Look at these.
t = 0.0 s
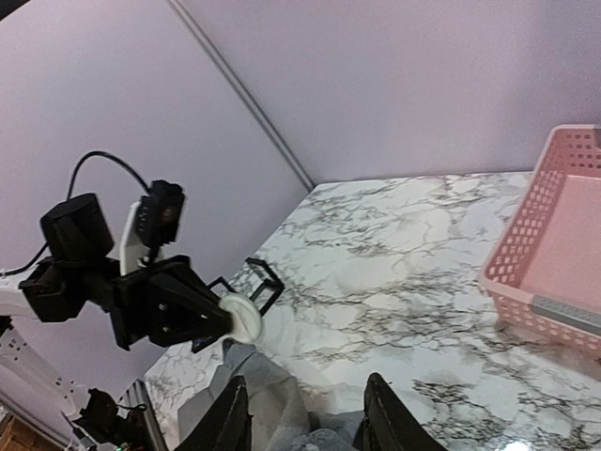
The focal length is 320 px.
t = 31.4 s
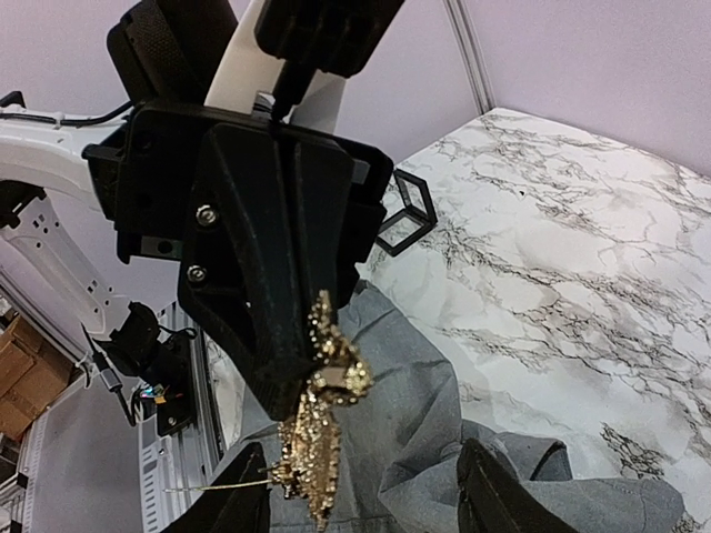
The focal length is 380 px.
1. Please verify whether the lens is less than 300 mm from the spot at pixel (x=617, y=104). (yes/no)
no
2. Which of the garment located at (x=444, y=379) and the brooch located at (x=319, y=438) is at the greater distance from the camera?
garment
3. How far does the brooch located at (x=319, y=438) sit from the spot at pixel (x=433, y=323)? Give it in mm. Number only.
352
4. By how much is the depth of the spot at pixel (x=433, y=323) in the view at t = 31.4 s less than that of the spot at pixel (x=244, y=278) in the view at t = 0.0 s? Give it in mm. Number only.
343
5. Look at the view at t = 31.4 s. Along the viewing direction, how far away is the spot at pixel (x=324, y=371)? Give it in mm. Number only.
60
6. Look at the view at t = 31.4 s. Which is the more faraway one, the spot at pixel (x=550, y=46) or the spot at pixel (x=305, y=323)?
spot at pixel (x=550, y=46)
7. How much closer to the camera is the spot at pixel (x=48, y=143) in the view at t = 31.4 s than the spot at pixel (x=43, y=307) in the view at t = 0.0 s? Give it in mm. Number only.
66
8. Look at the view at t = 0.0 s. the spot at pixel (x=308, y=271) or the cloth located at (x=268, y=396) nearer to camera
cloth located at (x=268, y=396)
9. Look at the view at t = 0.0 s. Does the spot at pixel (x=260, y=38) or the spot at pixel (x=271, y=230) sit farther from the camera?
spot at pixel (x=271, y=230)
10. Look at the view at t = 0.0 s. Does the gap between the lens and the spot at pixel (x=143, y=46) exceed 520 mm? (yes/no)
yes
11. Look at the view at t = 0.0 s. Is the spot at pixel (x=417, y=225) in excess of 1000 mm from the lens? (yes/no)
no
